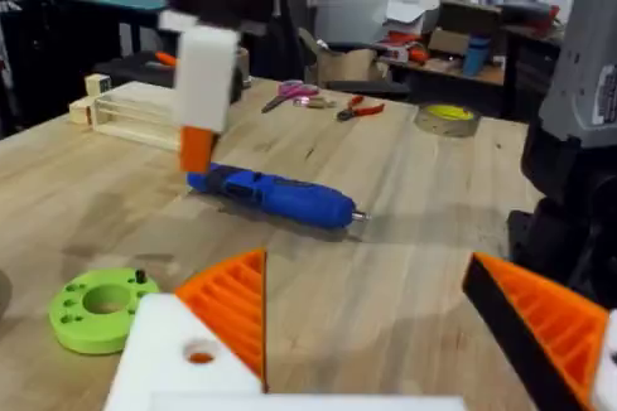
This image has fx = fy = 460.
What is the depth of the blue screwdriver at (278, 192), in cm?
51.1
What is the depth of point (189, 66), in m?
0.30
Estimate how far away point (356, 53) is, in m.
1.77
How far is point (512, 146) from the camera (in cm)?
76.4
